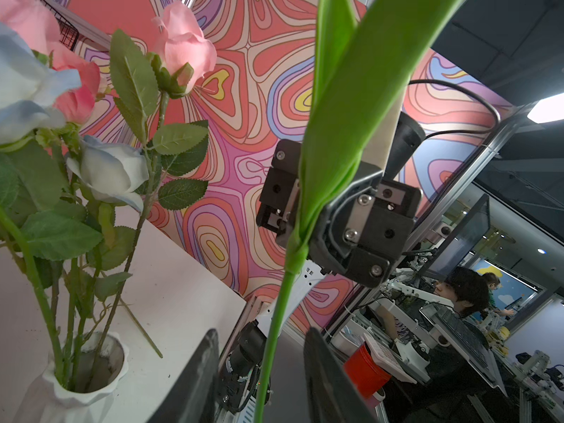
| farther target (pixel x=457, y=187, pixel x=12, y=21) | pixel x=457, y=187 |
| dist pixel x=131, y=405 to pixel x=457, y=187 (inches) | 36.3 |
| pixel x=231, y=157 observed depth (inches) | 32.1 |
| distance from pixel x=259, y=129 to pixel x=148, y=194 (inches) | 24.4 |
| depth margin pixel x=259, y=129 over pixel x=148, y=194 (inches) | 22.4 |
